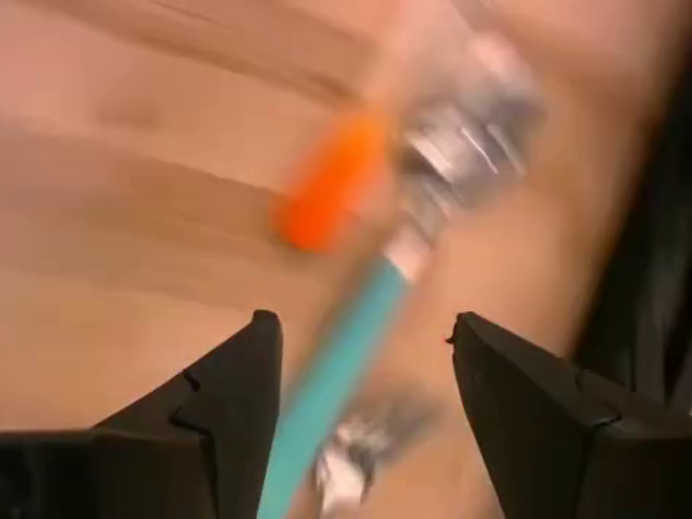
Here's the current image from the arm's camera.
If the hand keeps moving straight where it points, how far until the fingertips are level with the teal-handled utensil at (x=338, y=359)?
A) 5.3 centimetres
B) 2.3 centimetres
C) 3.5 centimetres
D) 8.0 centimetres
D)
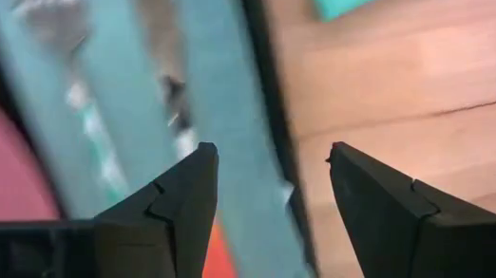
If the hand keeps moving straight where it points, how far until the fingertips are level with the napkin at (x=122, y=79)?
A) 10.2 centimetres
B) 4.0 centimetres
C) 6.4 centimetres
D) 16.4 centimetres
C)
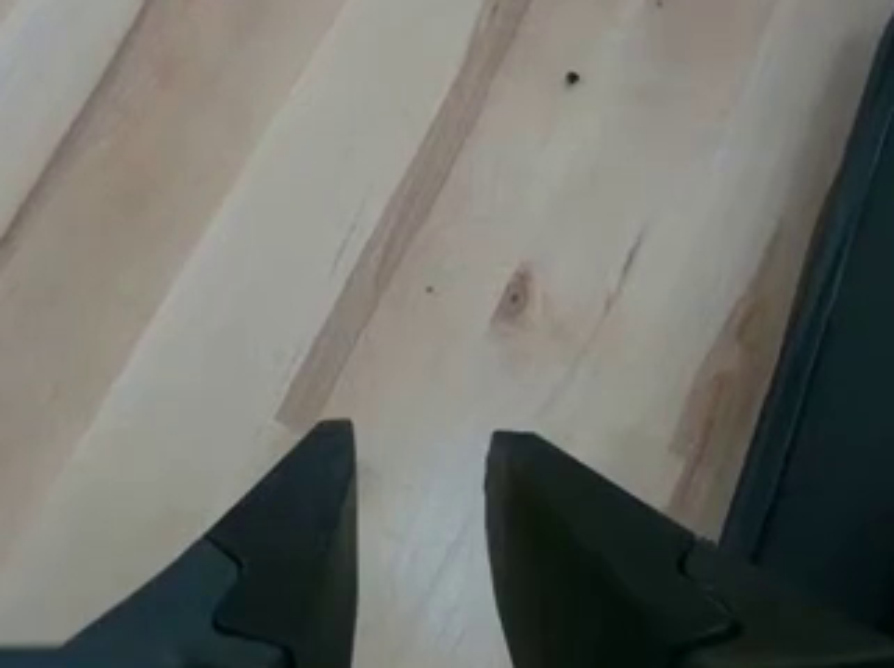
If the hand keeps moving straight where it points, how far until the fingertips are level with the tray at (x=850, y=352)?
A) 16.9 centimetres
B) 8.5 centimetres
A)
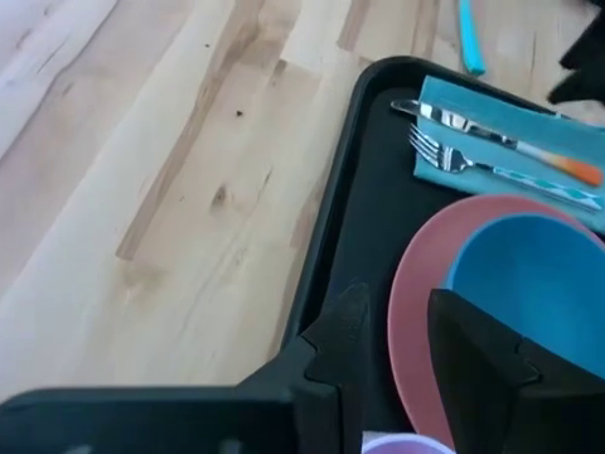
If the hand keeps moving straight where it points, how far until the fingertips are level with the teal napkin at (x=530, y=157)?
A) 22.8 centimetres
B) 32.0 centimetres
B)
